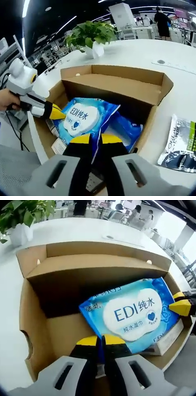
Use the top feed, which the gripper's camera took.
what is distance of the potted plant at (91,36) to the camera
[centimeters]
It's roughly 45.3 centimeters from the lens.
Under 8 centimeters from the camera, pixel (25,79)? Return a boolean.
False
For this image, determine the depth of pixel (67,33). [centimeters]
I'd say 481.6 centimeters.
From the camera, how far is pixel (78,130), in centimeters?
Somewhere near 14.0 centimeters.
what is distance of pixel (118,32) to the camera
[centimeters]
Maybe 266.6 centimeters.
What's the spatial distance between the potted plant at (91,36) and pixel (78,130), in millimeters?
approx 549 millimeters
